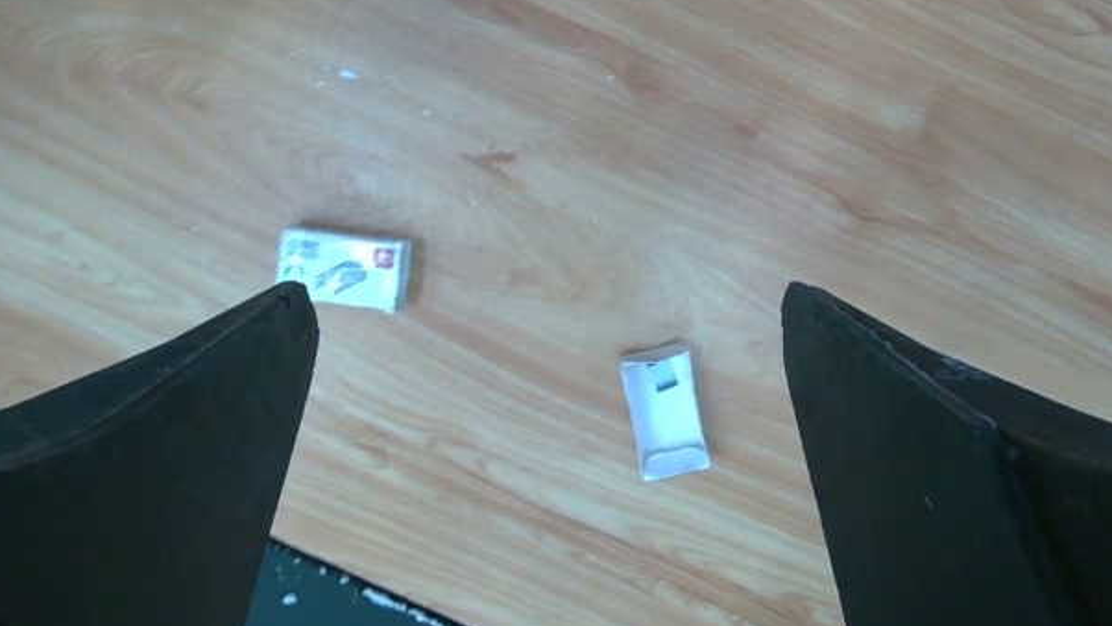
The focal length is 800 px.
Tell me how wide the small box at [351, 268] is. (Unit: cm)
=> 3.1cm
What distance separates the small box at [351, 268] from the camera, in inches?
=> 13.3in
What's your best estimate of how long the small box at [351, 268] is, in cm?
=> 5.7cm
